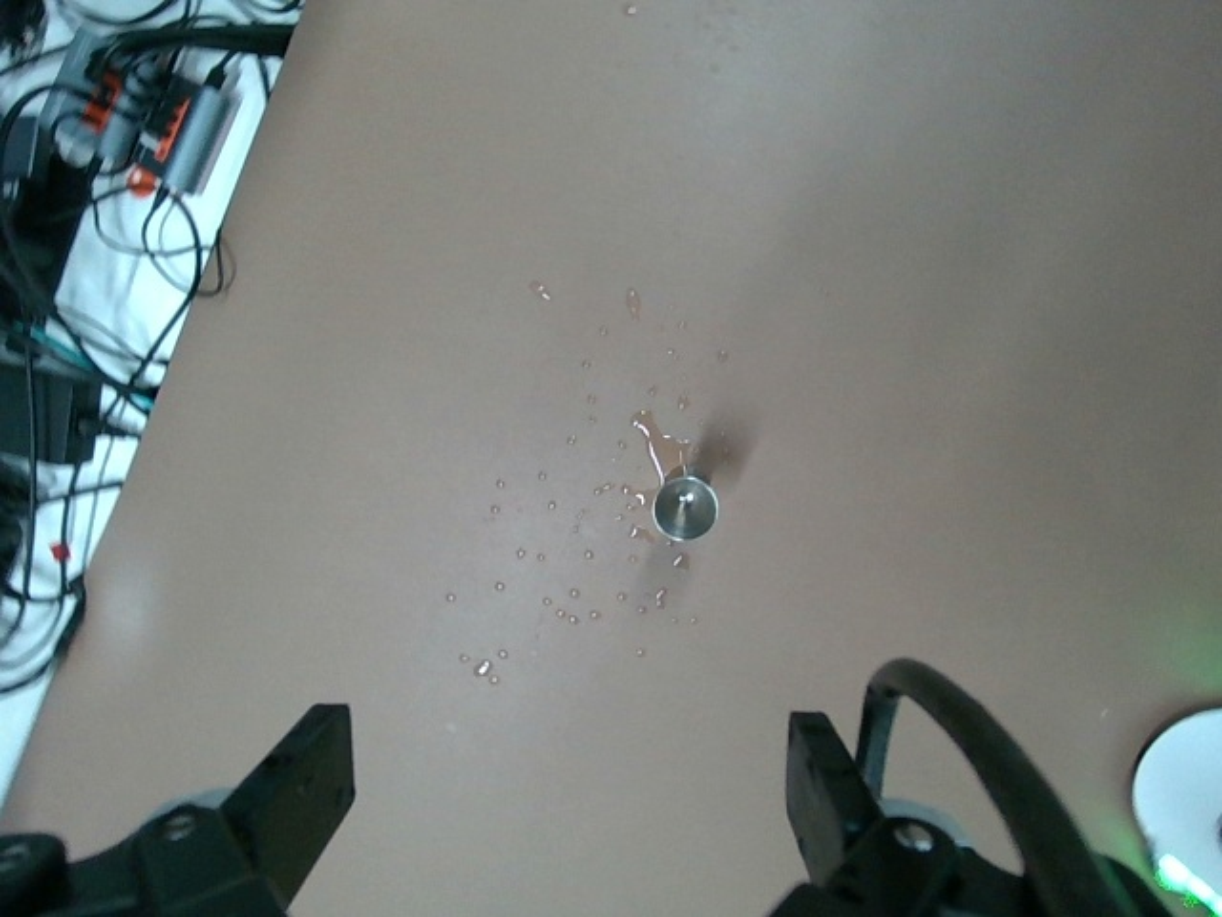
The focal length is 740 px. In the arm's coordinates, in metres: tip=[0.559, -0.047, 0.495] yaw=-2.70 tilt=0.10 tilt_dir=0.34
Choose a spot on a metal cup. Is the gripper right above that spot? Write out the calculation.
Metal cup: pixel (684, 505)
Spot straight below the gripper: (659, 507)
Gap right in the image: about 0.019 m
Gap up in the image: about 0.001 m
Image right, in the arm's axes = (cos(yaw), sin(yaw)) = (cos(-2.70), sin(-2.70)) = (-0.904, -0.427)
Image up, in the arm's axes = (-sin(yaw), cos(yaw)) = (0.427, -0.904)
Move = gap right * image right + gap up * image up = 0.019 * (-0.904, -0.427) + 0.001 * (0.427, -0.904) = (-0.017, -0.009) m
Goal = tip + move = (0.559, -0.047) + (-0.017, -0.009) = (0.542, -0.056) m
Distance to move = sqrt((-0.017)^2 + (-0.009)^2) = 0.019 m
Lined up (within 0.02 m)? 0.019 < 0.02, so yes
